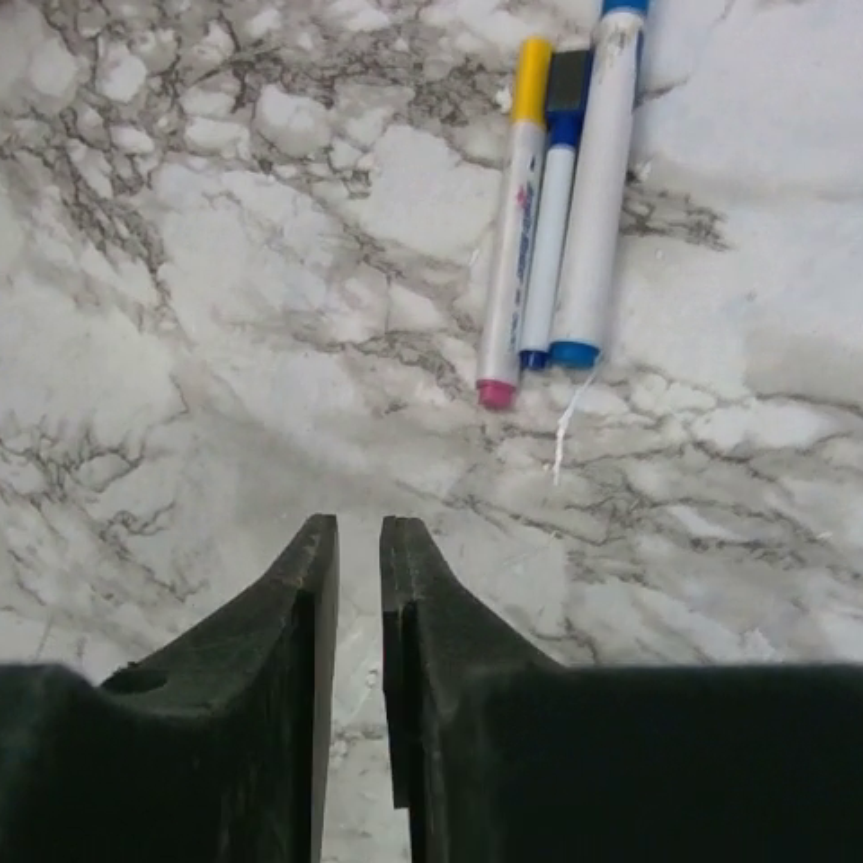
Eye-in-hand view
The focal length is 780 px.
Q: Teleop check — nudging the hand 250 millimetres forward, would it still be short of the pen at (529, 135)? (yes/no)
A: no
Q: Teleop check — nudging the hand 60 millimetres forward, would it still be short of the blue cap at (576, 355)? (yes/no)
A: yes
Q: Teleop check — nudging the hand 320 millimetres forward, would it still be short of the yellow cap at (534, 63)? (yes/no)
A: no
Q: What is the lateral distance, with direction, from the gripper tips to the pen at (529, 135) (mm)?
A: 51 millimetres right
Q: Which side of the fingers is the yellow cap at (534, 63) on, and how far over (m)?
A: 0.053 metres right
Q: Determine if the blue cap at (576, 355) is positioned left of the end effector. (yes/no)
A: no
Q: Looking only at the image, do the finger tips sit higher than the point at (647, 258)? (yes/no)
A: no
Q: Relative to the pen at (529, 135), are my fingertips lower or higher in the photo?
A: lower
